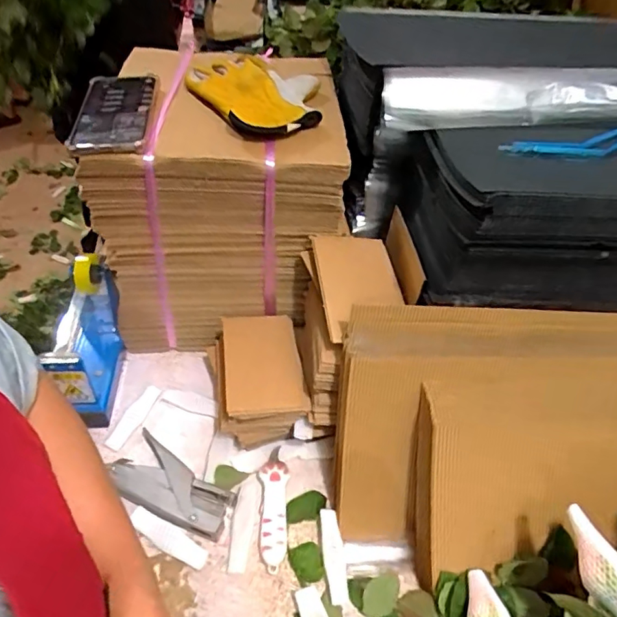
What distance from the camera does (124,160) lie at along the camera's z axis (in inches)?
20.23

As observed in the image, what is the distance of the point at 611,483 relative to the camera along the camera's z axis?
0.496 meters

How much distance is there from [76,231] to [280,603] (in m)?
2.280

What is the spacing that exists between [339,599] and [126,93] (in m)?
0.592

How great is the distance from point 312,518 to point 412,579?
0.118 meters

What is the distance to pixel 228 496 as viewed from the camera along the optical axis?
1.791ft

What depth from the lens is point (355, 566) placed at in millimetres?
512

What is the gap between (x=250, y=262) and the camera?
2.034ft

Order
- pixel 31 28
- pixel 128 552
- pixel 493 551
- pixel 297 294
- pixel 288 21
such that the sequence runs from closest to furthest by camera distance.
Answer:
pixel 128 552 < pixel 493 551 < pixel 297 294 < pixel 31 28 < pixel 288 21

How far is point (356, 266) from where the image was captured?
0.617m

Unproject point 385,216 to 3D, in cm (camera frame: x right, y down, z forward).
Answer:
(10.5, -12.6, 68.8)

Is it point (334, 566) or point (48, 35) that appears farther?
point (48, 35)

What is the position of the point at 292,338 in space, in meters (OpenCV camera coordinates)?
(-0.021, 0.040, 0.663)

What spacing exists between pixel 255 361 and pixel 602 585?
447 millimetres

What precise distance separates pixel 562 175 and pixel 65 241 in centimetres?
231.4

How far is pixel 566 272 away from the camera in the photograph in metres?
0.474

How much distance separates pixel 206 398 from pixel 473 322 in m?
0.346

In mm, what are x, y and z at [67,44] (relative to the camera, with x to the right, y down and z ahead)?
(-511, -560, 1065)

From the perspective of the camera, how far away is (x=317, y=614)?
0.478m

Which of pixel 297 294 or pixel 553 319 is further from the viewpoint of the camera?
pixel 297 294

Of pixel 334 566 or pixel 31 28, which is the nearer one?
pixel 334 566

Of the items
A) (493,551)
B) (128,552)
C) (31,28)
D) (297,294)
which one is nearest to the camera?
(128,552)

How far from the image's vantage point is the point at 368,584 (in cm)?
50.1
